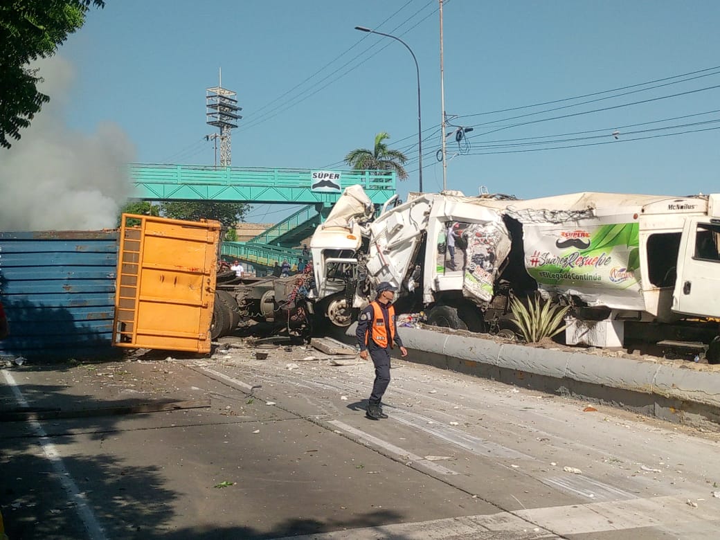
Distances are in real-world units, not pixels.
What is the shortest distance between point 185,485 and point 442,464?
7.59 feet

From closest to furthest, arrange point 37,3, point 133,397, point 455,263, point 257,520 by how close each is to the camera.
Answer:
point 257,520 < point 37,3 < point 133,397 < point 455,263

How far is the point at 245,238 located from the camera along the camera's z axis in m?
69.5

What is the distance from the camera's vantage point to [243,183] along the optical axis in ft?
121

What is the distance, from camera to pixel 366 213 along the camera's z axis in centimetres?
1730

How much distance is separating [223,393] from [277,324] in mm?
6883

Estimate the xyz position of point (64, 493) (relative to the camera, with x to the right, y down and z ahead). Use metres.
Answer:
(-2.25, 1.71, 5.73)

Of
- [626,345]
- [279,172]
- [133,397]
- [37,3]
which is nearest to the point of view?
[37,3]

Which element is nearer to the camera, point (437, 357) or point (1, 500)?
point (1, 500)

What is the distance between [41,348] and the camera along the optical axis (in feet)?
42.7

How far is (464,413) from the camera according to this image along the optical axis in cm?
930

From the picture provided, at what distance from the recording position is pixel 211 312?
1365cm

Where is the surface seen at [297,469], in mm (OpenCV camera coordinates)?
(-552, 1753, 6613)

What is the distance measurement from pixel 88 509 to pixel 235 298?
37.4ft

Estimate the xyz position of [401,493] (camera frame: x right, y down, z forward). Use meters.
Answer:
(0.33, 1.77, 5.92)

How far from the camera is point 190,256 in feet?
44.2

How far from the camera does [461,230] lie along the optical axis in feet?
46.6

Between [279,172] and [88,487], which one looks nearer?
[88,487]

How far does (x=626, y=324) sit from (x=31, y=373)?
9506 millimetres

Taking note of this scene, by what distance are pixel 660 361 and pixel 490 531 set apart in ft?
18.6

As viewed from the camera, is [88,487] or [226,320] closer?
[88,487]

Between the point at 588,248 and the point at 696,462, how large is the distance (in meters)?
5.43

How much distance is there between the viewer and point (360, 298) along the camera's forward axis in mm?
16078
